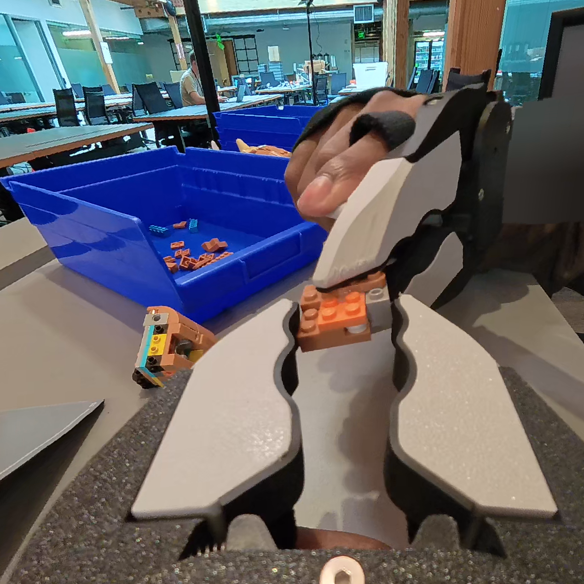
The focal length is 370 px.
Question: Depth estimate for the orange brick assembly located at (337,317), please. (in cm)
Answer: 12 cm

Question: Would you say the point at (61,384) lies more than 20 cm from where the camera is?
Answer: yes

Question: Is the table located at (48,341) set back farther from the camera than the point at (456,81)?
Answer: no

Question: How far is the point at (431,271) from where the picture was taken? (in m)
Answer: 0.16 m

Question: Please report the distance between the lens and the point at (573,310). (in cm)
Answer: 47 cm

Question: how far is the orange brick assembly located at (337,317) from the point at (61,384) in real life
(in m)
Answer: 0.26 m

